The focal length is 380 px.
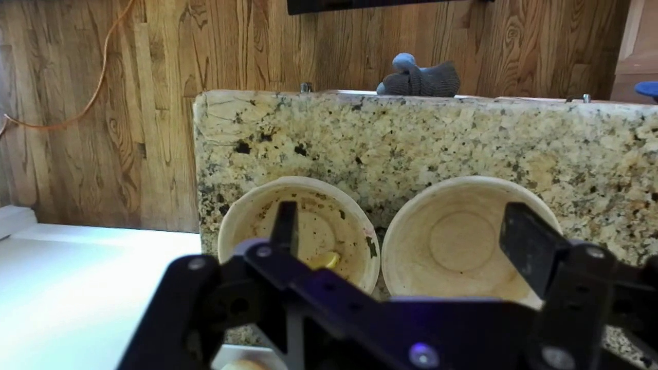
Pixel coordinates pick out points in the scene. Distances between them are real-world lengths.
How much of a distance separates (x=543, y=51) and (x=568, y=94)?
171 mm

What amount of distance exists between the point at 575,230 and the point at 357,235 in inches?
10.84

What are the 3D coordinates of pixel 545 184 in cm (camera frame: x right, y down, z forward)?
(26.4, -0.2, 46.8)

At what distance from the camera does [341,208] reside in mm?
495

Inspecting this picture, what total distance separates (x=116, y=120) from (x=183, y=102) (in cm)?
31.5

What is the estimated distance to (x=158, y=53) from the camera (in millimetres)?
1425

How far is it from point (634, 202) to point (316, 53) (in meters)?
1.096

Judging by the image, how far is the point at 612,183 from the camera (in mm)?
458

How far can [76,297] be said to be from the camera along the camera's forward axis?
50.86 inches

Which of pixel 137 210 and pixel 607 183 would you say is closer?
pixel 607 183

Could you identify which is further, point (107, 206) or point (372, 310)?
point (107, 206)

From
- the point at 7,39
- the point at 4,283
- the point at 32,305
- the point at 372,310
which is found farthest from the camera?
the point at 7,39

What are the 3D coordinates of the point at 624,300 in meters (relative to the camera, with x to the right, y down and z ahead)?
(0.088, 0.034, 0.113)

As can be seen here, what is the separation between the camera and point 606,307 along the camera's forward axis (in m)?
0.086

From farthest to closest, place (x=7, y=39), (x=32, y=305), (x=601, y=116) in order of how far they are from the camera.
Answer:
(x=7, y=39) → (x=32, y=305) → (x=601, y=116)

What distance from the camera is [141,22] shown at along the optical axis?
1.400 metres

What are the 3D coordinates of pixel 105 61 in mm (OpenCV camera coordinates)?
(-881, -487, 1471)

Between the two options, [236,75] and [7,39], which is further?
[7,39]

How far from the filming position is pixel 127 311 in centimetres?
123.3

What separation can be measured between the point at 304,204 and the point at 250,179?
0.267 feet

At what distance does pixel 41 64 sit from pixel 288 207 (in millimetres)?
1862

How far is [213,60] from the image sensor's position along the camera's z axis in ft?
4.595

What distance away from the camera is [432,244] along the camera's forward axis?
503 mm
